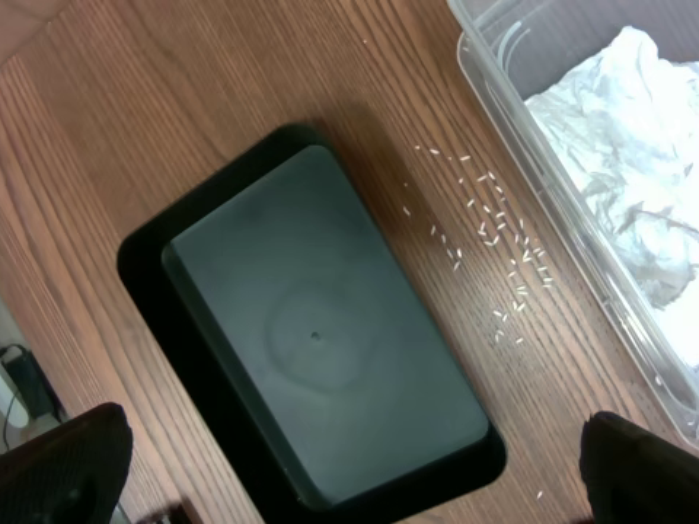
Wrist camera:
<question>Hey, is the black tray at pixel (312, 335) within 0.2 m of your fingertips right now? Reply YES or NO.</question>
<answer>NO</answer>
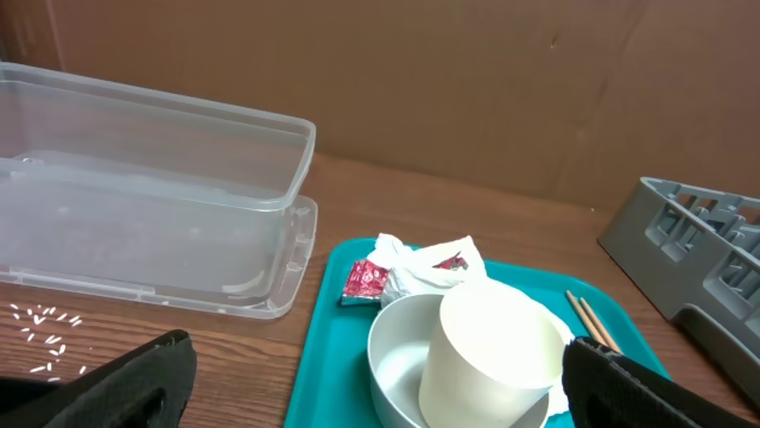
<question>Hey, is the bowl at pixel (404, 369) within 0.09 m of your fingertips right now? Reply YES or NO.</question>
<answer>NO</answer>
